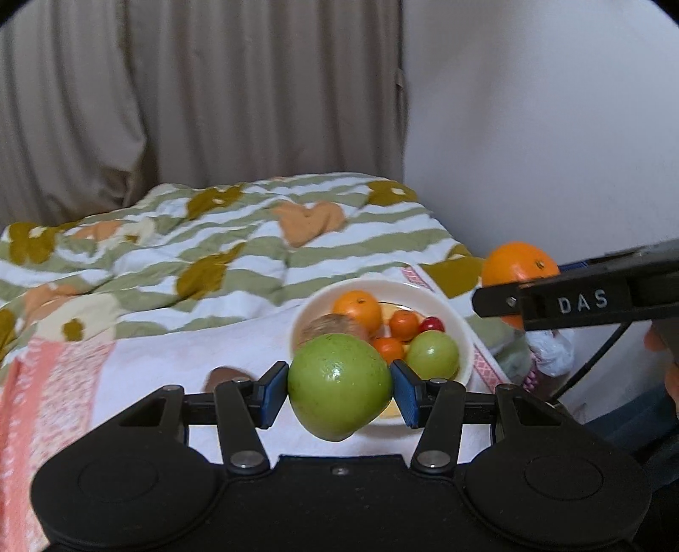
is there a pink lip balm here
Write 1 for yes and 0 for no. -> 0
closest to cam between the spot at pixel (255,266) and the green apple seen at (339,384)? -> the green apple seen at (339,384)
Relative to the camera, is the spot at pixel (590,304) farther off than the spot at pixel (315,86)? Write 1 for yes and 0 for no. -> 0
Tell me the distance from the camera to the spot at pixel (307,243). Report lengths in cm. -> about 88.0cm
